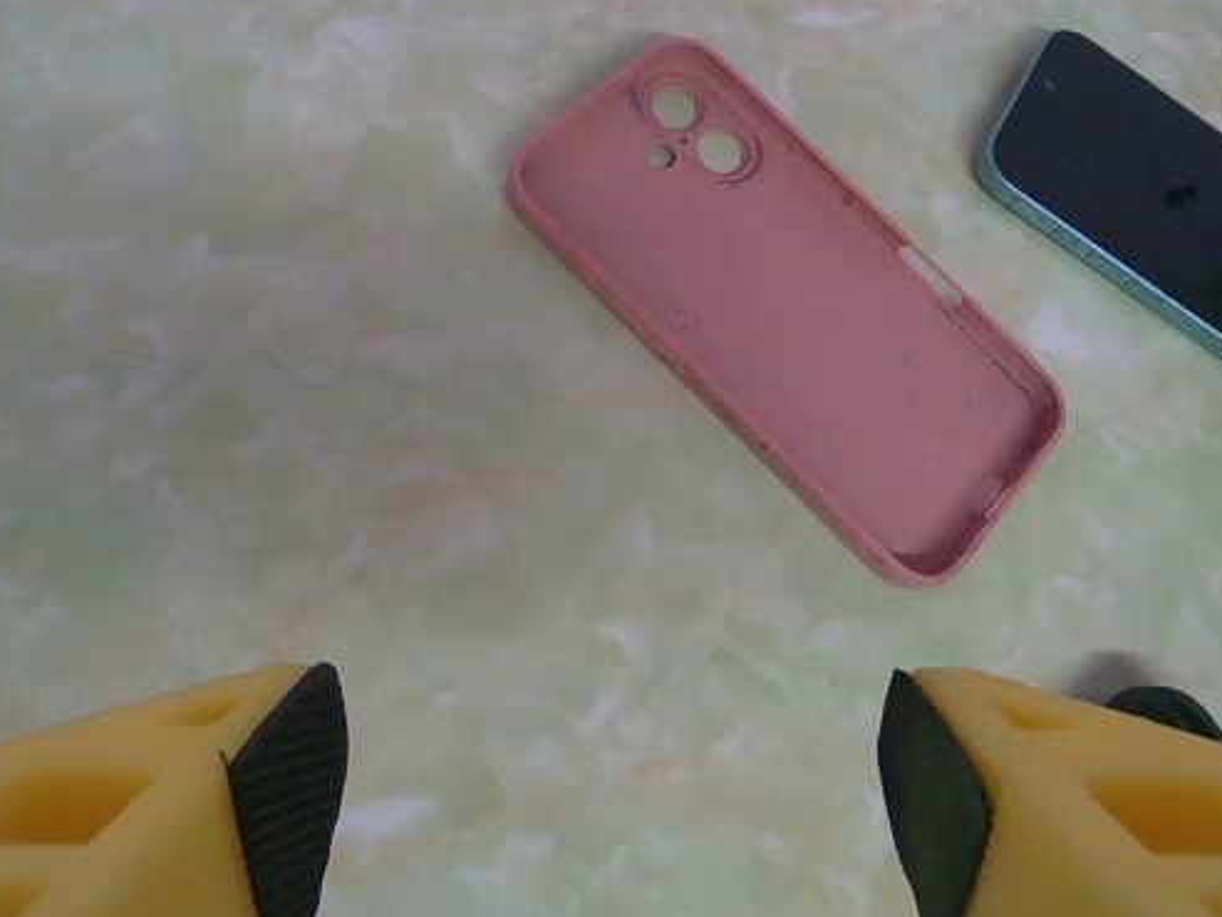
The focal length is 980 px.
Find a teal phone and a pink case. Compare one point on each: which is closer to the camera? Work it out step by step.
Teal phone: pixel (1200, 239), depth: about 29.1 cm
Pink case: pixel (791, 338), depth: about 25.1 cm
Compare the depths: 25.1 < 29.1
Closer to the camera: pink case
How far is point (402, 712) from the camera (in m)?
0.200
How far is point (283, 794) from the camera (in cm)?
7.9
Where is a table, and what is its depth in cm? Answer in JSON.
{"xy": [187, 251], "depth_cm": 22.6}
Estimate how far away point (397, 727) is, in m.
0.199
